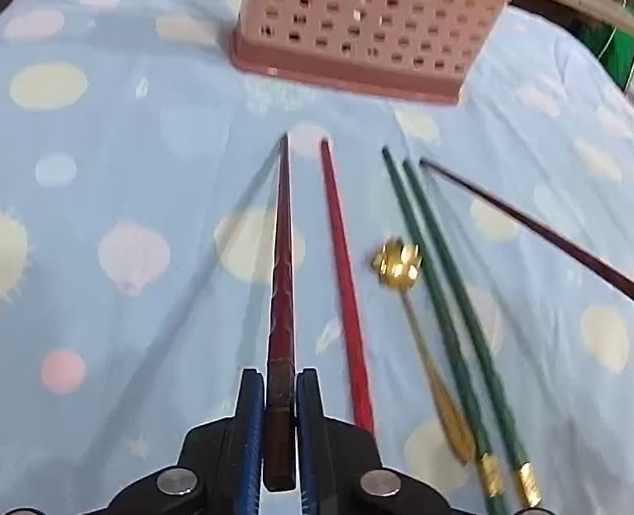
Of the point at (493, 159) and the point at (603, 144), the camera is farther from the point at (603, 144).
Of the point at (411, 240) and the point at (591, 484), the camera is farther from the point at (411, 240).
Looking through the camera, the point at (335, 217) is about 27.7 centimetres away.
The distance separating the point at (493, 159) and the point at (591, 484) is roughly 23.2 centimetres.
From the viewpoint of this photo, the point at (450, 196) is 31.6 centimetres away.
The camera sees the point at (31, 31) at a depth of 31.0 centimetres.
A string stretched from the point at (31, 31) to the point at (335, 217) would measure 26.8 centimetres.
